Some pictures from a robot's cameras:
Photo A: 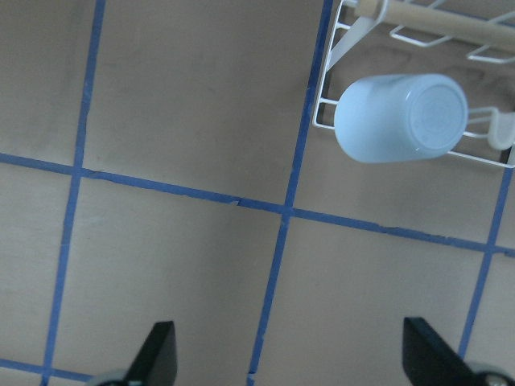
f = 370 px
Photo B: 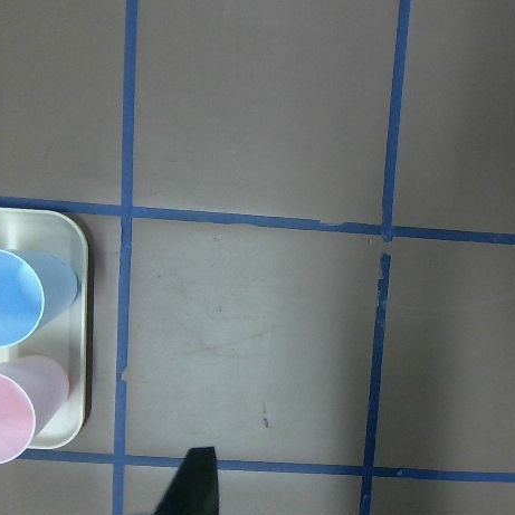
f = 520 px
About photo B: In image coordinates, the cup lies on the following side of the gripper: left.
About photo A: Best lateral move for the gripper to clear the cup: left.
